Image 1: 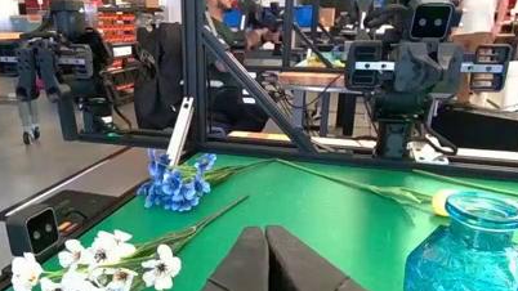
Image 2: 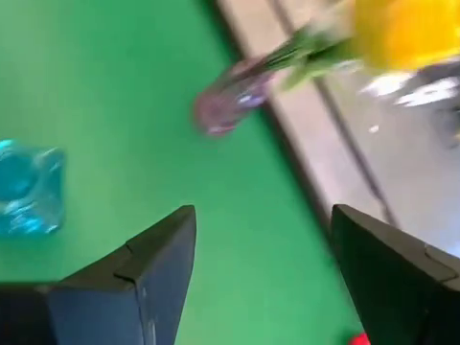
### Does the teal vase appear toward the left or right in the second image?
left

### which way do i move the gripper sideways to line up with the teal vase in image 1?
right

